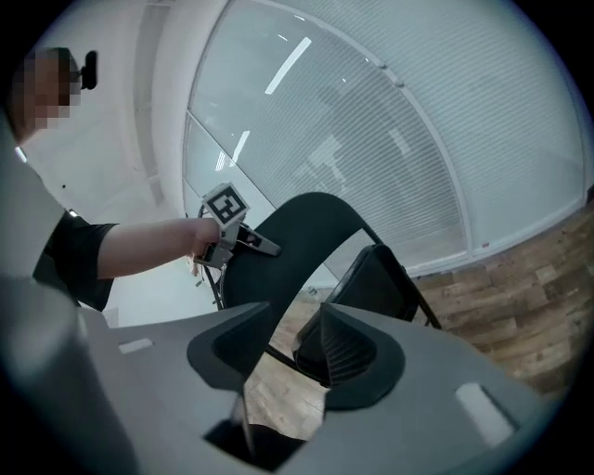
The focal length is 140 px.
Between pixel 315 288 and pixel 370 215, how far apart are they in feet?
4.17

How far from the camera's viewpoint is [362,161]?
28.18 inches

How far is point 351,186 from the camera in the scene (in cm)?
84.5

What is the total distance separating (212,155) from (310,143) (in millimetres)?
1314

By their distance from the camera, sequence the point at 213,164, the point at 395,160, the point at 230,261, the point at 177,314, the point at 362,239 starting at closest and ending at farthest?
the point at 230,261 → the point at 395,160 → the point at 362,239 → the point at 213,164 → the point at 177,314

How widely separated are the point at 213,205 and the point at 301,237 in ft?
0.72

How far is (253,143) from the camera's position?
1.02 metres

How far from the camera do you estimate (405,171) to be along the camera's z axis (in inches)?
24.10

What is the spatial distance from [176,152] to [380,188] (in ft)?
9.72

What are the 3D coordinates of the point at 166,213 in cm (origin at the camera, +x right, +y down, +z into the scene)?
(-394.7, -69.8, 336.3)

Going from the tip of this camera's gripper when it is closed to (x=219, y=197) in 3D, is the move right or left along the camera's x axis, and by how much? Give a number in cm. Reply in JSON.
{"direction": "left", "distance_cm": 13.8}

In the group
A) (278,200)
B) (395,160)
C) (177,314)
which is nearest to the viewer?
(395,160)

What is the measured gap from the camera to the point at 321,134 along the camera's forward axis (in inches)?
29.11

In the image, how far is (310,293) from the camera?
181.0 centimetres

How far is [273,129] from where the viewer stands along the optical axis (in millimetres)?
863

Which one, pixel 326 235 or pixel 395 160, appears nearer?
pixel 326 235

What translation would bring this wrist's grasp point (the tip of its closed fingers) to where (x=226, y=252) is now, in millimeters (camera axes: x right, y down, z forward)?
(-141, -18, 177)

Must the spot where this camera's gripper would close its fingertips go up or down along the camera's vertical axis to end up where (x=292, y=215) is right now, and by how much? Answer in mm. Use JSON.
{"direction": "up", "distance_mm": 110}

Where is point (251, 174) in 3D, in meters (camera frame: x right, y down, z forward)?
(-0.421, -0.594, 1.251)

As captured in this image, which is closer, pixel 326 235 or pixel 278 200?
pixel 326 235

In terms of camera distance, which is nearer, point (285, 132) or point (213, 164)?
point (285, 132)

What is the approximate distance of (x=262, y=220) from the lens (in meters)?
1.62

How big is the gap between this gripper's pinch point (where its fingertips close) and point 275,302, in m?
0.25

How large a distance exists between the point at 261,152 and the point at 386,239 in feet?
3.92

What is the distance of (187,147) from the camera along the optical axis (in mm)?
1607

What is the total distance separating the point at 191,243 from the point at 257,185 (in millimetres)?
1187

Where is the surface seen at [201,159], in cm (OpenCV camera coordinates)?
(-128.5, -106.3, 156.5)
